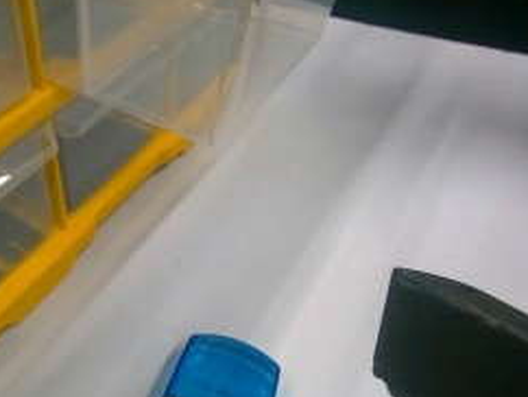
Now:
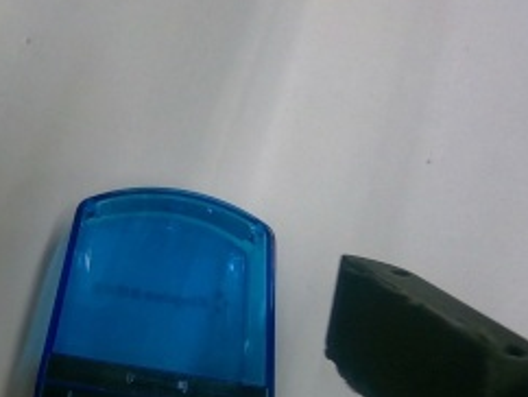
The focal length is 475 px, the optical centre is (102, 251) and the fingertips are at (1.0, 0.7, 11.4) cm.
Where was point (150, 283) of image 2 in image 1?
[217, 379]
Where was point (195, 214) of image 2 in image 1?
[246, 357]
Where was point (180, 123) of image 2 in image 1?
[245, 312]
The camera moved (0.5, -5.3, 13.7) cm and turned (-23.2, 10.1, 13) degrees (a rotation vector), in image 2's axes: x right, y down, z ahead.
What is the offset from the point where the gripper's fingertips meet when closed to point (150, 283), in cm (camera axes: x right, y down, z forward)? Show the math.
In image 1: (217, 379)
Lens distortion: small
Corrected for the turn = (217, 379) rotated by (23.2, -10.1, -13) degrees = (133, 165)
Parallax in y = 165 - 283 = -118 px
Pixels from centre = 165 - 251 = -86 px
Depth = (focal length * move down - pixels from centre * move ahead) / parallax = (475 * (-5.3) - (-86) * 13.7) / (-118) = (-2517.5 - (-1178.2)) / (-118) = -1339.3 / (-118) = 11.3 cm
Right of the camera = (x - centre x) * depth / focal length = (150 - 102) * 11.3 / 475 = 1.1 cm
Down from the camera = (y - centre y) * depth / focal length = (283 - 251) * 11.3 / 475 = 0.8 cm
Offset = (right, down, depth) - fingertips = (1.1, 0.8, 11.3) - (1.0, 0.7, 11.4) = (0.1, 0.1, -0.1) cm
Between the fingers? yes
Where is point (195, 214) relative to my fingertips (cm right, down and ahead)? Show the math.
In image 1: (246, 357)
Lens distortion: small
Corrected for the turn = (246, 357) rotated by (23.2, -10.1, -13) degrees = (156, 138)
Parallax in y = 138 - 214 = -76 px
Pixels from centre = 138 - 251 = -113 px
Depth = (focal length * move down - pixels from centre * move ahead) / parallax = (475 * (-5.3) - (-113) * 13.7) / (-76) = (-2517.5 - (-1548.1)) / (-76) = -969.4 / (-76) = 12.8 cm
Right of the camera = (x - centre x) * depth / focal length = (195 - 102) * 12.8 / 475 = 2.5 cm
Down from the camera = (y - centre y) * depth / focal length = (214 - 251) * 12.8 / 475 = -1.0 cm
Offset = (right, down, depth) - fingertips = (2.5, -1.0, 12.8) - (1.0, 0.7, 11.4) = (1.5, -1.7, 1.4) cm
Between the fingers? no
